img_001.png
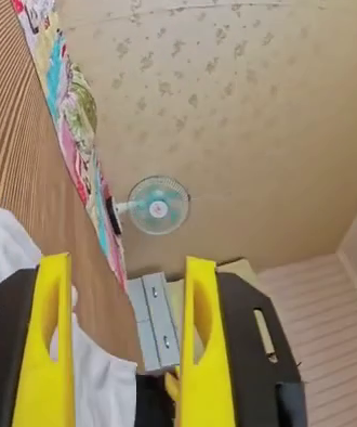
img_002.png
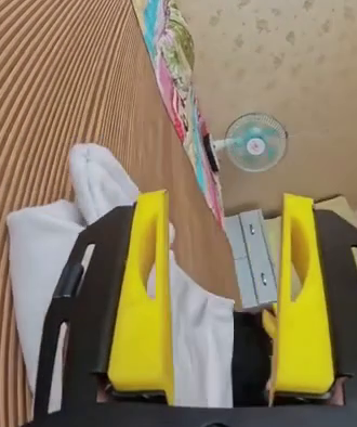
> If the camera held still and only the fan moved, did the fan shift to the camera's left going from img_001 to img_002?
No.
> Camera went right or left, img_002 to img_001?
Right.
